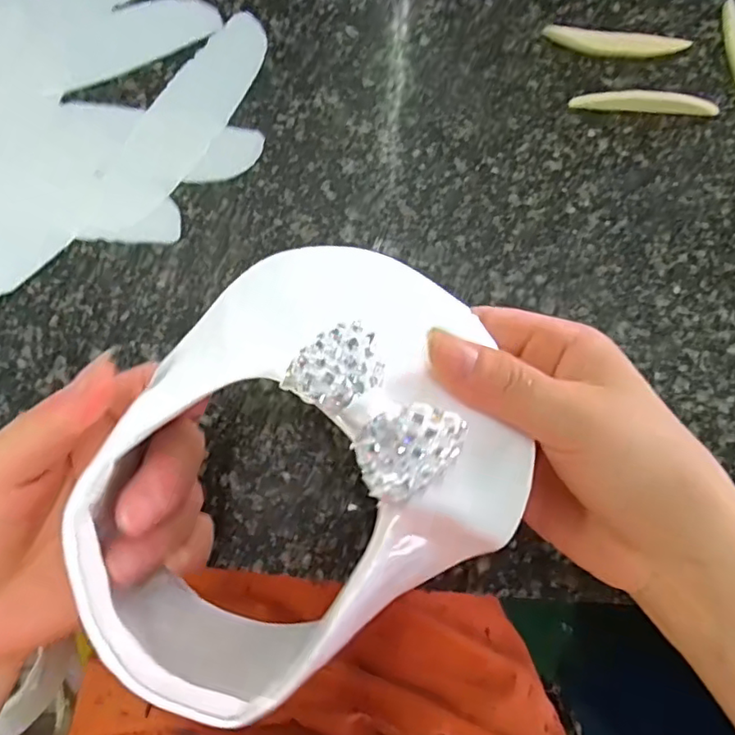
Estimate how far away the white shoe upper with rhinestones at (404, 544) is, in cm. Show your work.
Edge pixels: (79, 618), (485, 328)
True size ≈ 17.0 cm
Apparent size = √((485 - 79)² + (618 - 328)²) = 499 px
Focal length ≈ 590 px
Distance from the camera = focal length × true size / apparent size = 590 × 17.0 / 499 = 20.1 cm
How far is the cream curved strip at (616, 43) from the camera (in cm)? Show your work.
Edge pixels: (540, 32), (689, 47)
True size ≈ 8.5 cm
Apparent size = √((689 - 540)² + (47 - 32)²) = 150 px
Distance from the camera = focal length × true size / apparent size = 590 × 8.5 / 150 = 33.4 cm
